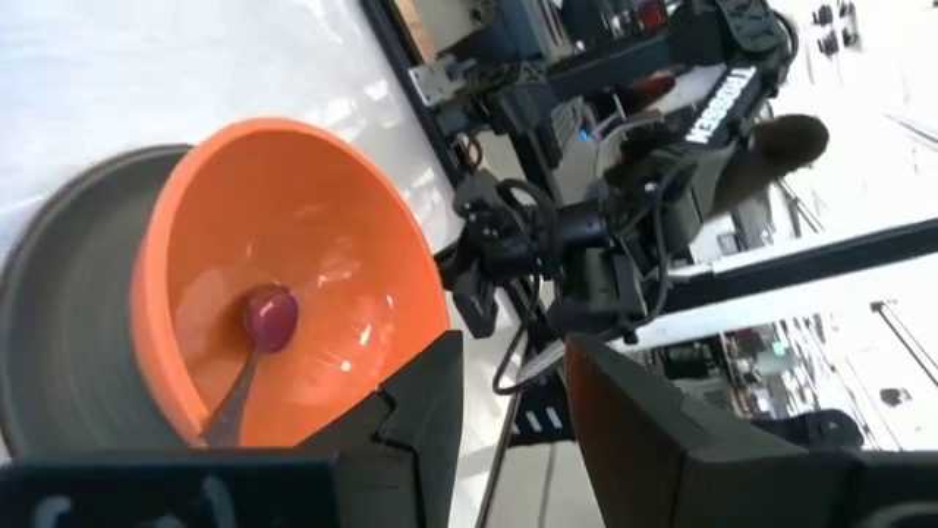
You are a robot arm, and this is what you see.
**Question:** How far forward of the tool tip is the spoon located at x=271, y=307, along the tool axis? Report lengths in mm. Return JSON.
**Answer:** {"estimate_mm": 182}

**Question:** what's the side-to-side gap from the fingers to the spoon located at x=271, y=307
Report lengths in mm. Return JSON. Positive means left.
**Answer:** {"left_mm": 141}

